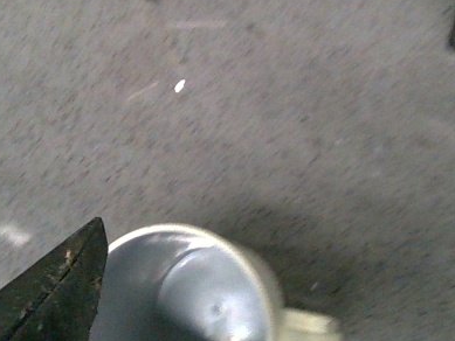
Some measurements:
Operator: Forward gap along the approach axis between gripper tips and the cup at <193, 325>? (in cm) Return JSON.
Robot: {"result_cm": 9.2}
Operator: sideways move needed to align with the cup at <193, 325>? (in cm) Return JSON. Use signs: + is right.
Robot: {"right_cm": -4.1}
